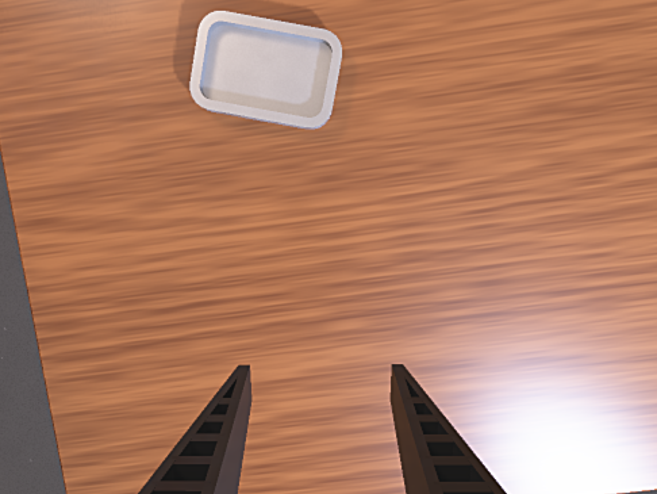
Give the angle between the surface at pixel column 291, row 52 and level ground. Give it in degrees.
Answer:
0
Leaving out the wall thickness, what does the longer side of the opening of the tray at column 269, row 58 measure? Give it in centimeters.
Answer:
7
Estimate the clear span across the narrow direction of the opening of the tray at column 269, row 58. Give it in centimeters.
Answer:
4
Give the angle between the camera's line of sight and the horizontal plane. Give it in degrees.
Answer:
82
